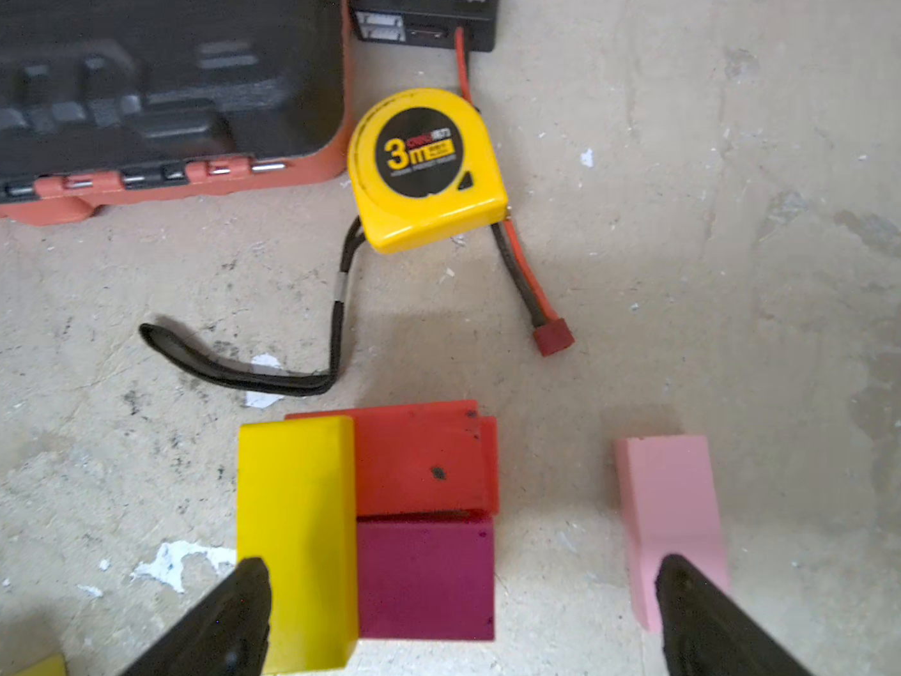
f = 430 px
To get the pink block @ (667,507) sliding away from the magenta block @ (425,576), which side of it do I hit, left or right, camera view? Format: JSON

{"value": "left"}

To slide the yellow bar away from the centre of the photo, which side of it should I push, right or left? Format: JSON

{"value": "right"}

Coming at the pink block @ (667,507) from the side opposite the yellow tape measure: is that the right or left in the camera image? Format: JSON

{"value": "right"}

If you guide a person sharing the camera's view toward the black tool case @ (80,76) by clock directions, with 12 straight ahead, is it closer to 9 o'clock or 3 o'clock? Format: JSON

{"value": "9 o'clock"}

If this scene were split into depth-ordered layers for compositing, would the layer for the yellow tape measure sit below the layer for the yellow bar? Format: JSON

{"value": "yes"}

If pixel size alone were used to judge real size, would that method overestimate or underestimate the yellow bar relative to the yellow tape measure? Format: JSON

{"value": "overestimate"}

